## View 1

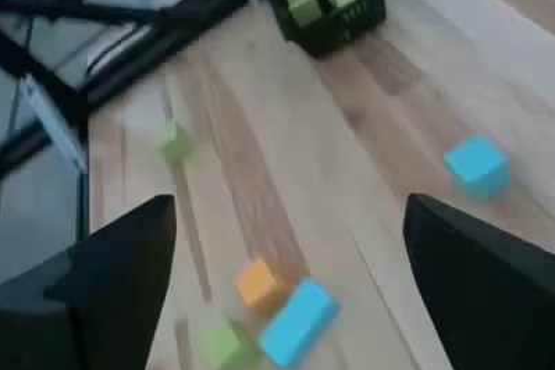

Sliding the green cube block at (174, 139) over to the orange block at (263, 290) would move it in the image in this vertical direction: down.
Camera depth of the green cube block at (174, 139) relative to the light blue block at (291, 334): farther.
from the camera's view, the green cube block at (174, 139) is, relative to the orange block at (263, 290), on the left.
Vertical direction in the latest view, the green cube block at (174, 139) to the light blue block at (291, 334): down.
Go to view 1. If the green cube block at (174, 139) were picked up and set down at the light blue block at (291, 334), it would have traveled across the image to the right.
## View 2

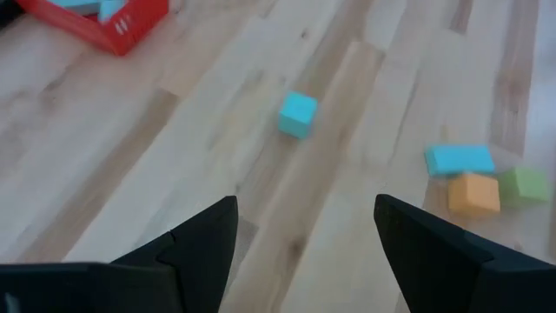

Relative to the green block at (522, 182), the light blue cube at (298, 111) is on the left in the image.
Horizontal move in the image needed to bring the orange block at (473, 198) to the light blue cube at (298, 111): left.
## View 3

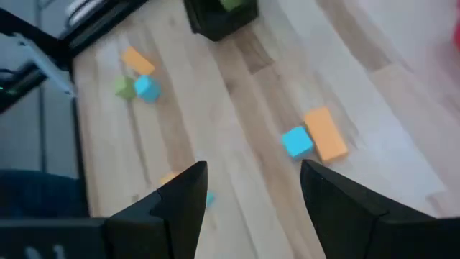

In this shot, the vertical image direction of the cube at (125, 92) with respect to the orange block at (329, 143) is up.
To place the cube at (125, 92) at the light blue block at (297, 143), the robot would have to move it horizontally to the right in the image.
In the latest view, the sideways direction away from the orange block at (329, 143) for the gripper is left.
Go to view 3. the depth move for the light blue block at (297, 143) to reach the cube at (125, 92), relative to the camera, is farther
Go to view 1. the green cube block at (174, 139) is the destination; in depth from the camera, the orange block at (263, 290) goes farther
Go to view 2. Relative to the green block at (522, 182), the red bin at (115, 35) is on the left in the image.
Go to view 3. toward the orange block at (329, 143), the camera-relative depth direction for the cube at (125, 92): closer
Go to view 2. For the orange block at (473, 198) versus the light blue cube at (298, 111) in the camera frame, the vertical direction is down.
